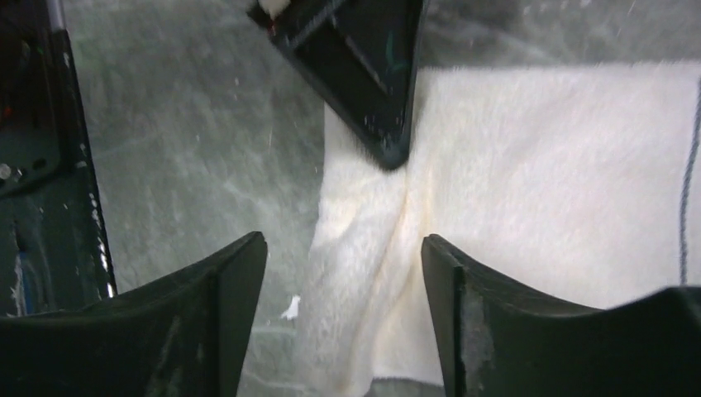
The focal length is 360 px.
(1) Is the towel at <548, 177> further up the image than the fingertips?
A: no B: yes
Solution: B: yes
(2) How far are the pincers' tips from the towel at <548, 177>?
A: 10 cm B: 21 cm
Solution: A: 10 cm
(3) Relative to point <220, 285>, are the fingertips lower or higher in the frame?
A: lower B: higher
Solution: B: higher
